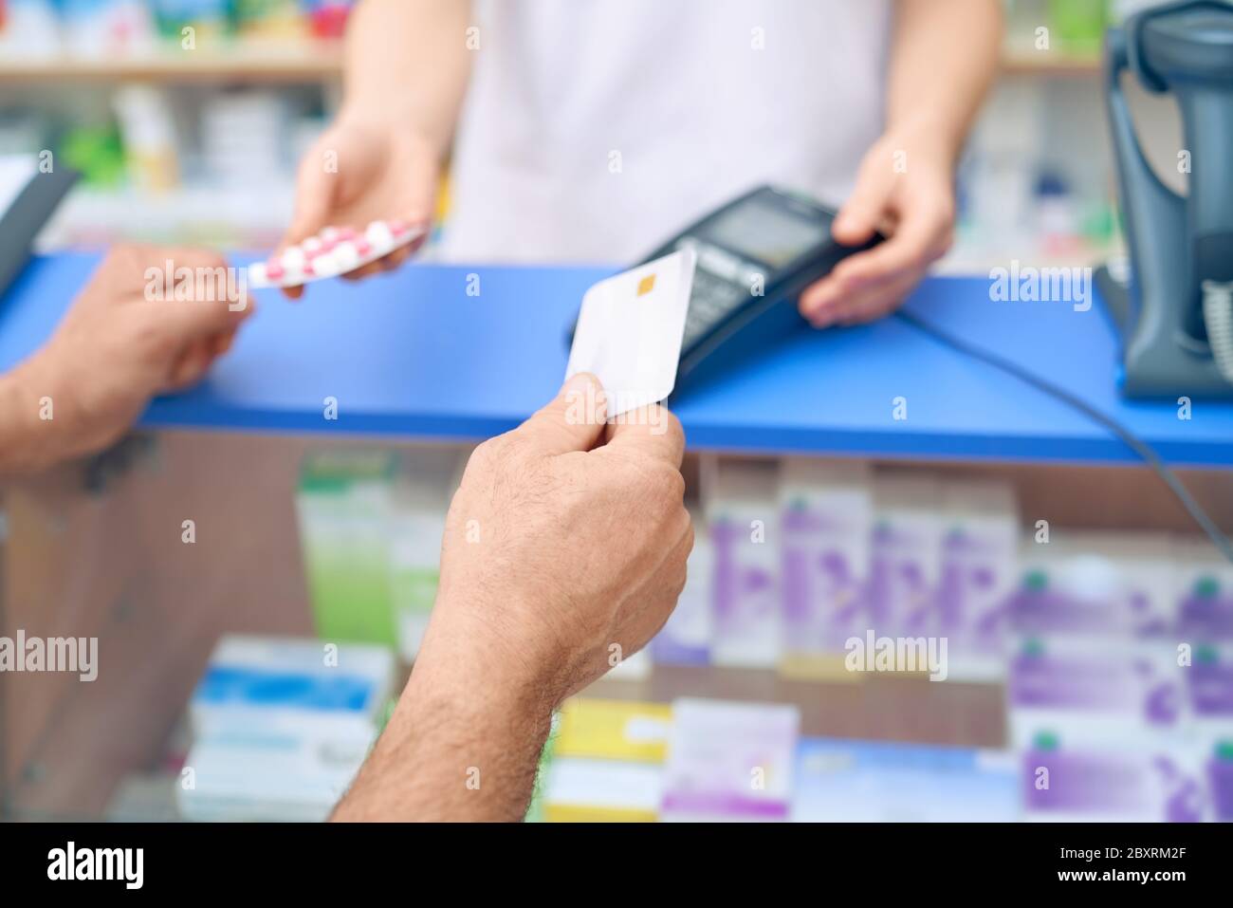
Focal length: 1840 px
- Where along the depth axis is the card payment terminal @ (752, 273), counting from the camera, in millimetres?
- 1041 mm
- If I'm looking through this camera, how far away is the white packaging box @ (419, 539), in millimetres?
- 1160 mm
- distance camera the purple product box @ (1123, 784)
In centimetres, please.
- 113.1 cm
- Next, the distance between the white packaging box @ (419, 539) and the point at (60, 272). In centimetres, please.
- 28.5 cm
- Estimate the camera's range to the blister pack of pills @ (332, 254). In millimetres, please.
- 1019 mm
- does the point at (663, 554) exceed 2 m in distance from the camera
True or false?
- false
